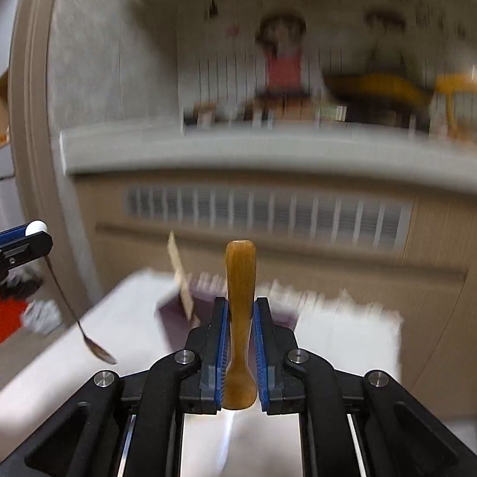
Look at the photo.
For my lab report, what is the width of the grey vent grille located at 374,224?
81 mm
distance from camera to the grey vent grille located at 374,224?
404 mm
